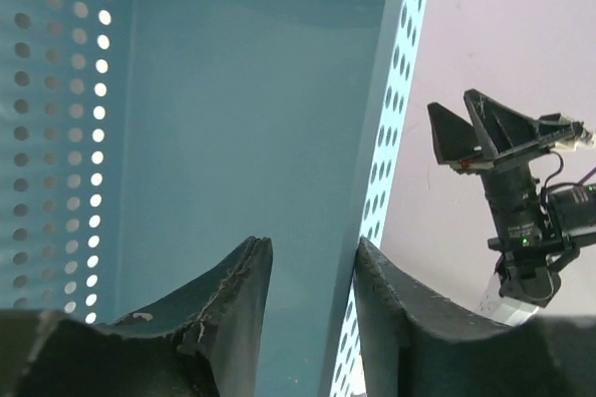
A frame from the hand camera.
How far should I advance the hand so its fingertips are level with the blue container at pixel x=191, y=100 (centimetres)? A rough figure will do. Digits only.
12
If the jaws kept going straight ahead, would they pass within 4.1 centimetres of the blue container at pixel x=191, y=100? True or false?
false
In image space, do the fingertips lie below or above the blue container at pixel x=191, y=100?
below
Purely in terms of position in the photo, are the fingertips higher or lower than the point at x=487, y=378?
higher
